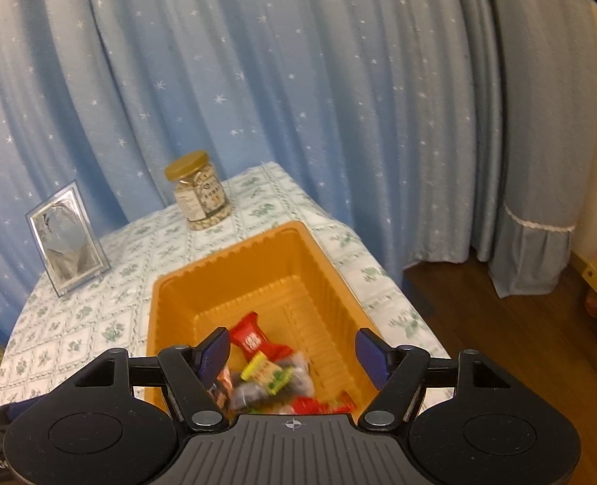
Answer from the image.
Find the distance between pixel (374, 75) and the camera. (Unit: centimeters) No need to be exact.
Pixel (374, 75) sits about 78 cm away.
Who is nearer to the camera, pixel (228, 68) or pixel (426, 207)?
Pixel (228, 68) is closest.
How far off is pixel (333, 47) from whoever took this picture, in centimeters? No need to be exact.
Pixel (333, 47) sits about 71 cm away.
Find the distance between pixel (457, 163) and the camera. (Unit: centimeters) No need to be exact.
Roughly 103 cm.
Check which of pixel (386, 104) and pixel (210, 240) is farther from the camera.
Farther: pixel (386, 104)
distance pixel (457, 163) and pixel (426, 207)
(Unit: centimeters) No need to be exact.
Just about 25 cm.
